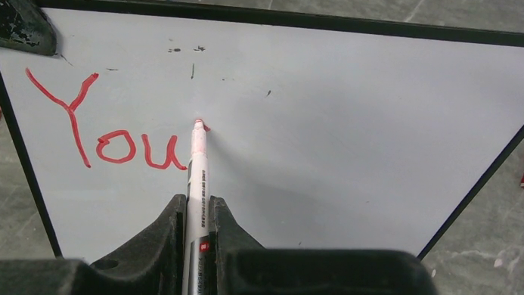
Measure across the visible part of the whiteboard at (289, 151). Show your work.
Real span ~ 29.1 cm
Endpoints: (19, 130), (487, 167)
Apparent span = sqrt((487 - 19)**2 + (167 - 130)**2) = 469 px
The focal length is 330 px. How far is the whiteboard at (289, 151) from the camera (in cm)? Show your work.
Depth = focal length * real span / apparent span = 330 * 29.1 / 469 = 20.5 cm
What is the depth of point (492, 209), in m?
0.350
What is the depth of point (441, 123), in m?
0.189
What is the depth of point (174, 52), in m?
0.160
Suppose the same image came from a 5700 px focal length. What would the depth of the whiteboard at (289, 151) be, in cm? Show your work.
Depth = focal length * real span / apparent span = 5700 * 29.1 / 469 = 353.7 cm
